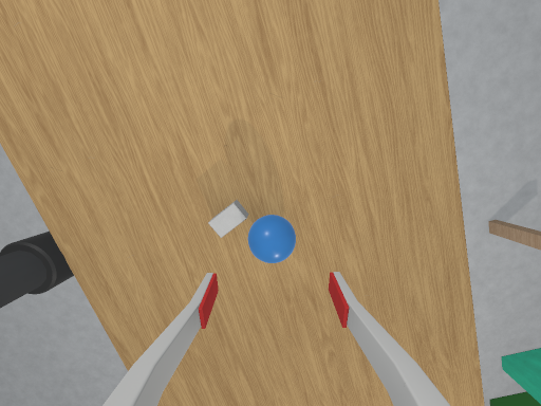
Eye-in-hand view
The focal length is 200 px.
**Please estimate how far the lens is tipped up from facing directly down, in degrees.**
12°.

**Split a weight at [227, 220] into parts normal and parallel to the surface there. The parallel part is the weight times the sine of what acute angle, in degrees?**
0°.

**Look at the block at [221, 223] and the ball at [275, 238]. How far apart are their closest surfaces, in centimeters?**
1.2 cm.

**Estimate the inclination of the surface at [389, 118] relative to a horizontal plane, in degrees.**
0°.

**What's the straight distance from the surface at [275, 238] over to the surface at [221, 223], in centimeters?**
8.4 cm.

